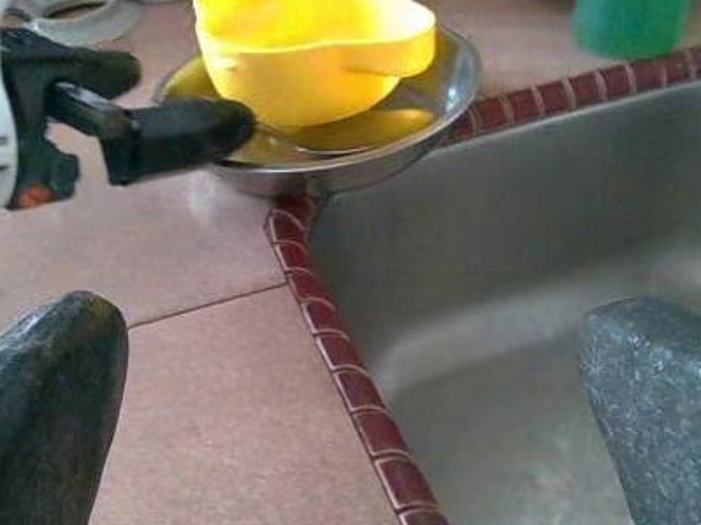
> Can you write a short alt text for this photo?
A robot gripper reaches toward dishes on a tiled counter at the edge of a kitchen sink.
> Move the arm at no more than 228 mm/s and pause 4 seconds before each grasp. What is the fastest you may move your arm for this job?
I may move my arm at up to 228 mm/s.
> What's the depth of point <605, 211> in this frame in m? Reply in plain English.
Point <605, 211> lies at roughly 0.443 m from the camera.
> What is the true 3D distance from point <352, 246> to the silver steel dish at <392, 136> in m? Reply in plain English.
The actual distance between point <352, 246> and the silver steel dish at <392, 136> is close to 0.064 m.
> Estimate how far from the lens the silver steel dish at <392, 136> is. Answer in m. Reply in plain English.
The photo places the silver steel dish at <392, 136> at a depth of 0.336 m.
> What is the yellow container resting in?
The yellow container is resting in a shiny metal bowl.
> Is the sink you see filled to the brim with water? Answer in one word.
No
